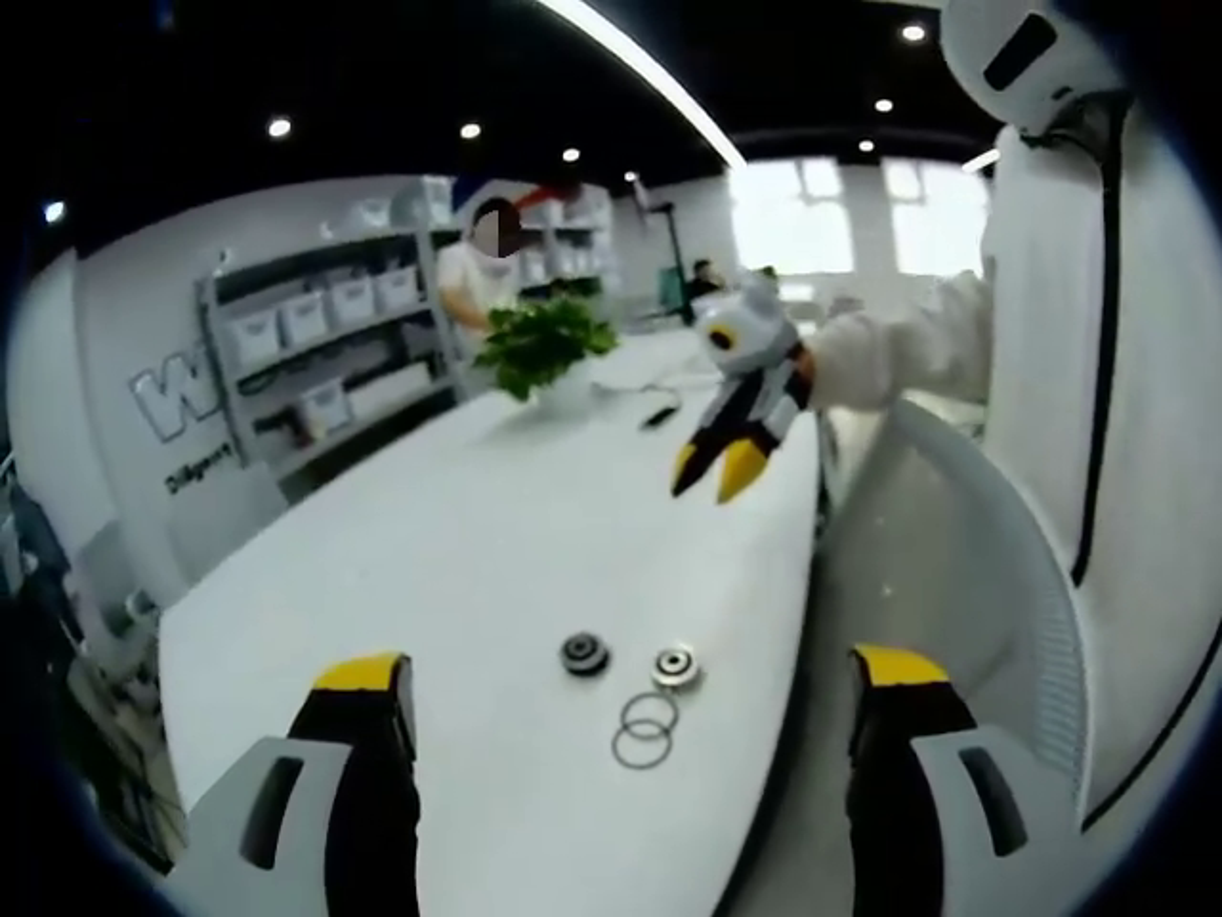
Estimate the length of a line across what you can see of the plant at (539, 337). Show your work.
True size ≈ 28.0 cm
Edges: (487, 368), (588, 309)
Size in the image = sqrt((588 - 487)^2 + (368 - 309)^2) = 117 px
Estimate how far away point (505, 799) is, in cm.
21.8
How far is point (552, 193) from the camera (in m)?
3.43
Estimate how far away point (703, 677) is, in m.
0.30
